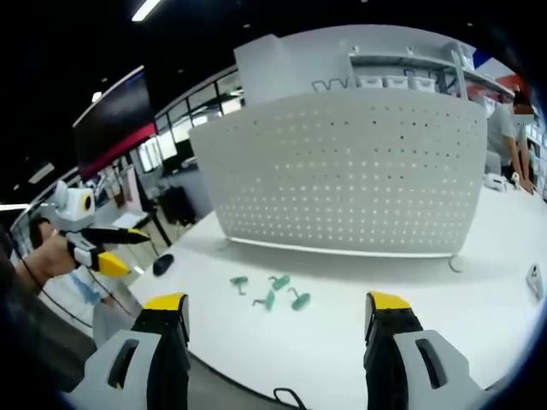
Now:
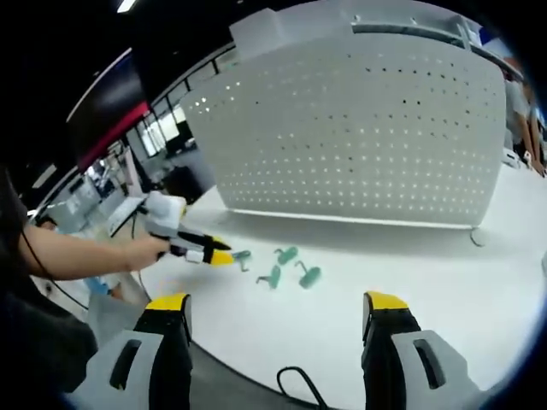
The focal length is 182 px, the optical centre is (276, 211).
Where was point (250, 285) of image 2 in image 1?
[247, 307]
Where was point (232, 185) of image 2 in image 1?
[232, 216]
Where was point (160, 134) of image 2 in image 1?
[157, 151]
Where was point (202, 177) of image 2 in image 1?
[197, 199]
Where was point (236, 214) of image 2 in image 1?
[234, 243]
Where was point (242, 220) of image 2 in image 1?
[240, 249]
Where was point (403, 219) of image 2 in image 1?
[387, 250]
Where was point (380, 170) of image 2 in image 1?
[366, 210]
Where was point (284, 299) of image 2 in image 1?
[277, 320]
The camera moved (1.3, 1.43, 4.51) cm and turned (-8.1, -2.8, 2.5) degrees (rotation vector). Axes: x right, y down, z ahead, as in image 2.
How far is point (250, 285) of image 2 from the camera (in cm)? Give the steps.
Match in image 1: (247, 307)
Lens distortion: too large to triangulate
Depth by eye ≈ 32.5 cm
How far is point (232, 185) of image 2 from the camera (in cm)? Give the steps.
Match in image 1: (232, 216)
Lens distortion: small
With the camera's turn undone = (232, 216) rotated by (8.1, 2.8, -2.5) degrees = (241, 192)
Disparity in x = 241 - 232 = 9 px, too small to triangulate
Depth by eye ≈ 47.3 cm
